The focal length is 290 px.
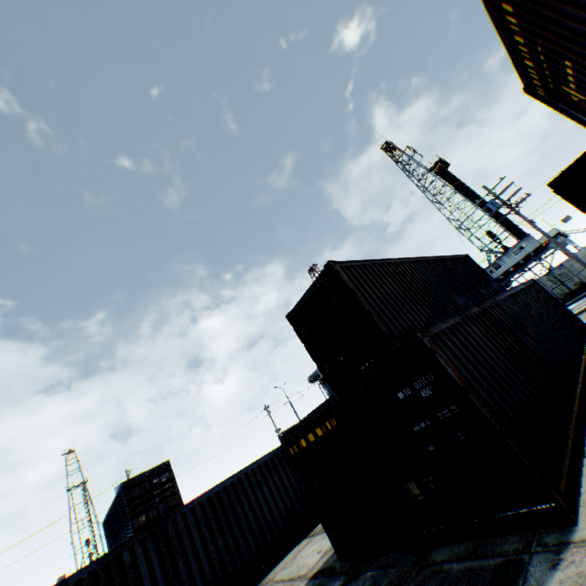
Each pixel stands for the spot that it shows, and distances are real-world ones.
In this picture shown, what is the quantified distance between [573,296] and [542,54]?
116 feet

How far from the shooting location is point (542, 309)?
10.5 metres

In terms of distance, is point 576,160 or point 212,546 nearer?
point 212,546

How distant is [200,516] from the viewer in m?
9.38

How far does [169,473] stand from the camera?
678 inches

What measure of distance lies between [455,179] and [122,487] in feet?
170

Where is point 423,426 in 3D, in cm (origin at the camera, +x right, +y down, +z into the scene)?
(224, 229, 503)

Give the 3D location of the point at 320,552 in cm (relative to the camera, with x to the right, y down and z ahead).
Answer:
(77, 720, 812)

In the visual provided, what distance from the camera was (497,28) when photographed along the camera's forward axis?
464 cm

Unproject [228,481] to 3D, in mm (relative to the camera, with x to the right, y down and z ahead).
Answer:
(-2296, 6693, 10422)

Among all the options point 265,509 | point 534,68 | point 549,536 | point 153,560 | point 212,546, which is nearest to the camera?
point 549,536

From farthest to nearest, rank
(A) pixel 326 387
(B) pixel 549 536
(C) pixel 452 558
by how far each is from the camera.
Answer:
(A) pixel 326 387 → (C) pixel 452 558 → (B) pixel 549 536

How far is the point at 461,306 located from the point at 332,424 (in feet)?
23.8

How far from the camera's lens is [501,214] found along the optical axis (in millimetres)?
42188

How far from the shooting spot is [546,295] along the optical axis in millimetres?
12492

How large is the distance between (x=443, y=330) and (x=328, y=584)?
5.87m

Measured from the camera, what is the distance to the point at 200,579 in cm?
845

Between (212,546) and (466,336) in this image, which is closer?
(466,336)

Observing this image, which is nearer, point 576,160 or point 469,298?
point 469,298

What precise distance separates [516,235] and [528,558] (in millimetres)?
46286

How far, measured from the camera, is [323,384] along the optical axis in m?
28.1

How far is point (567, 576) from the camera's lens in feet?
10.3

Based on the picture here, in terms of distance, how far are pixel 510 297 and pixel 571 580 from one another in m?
8.17
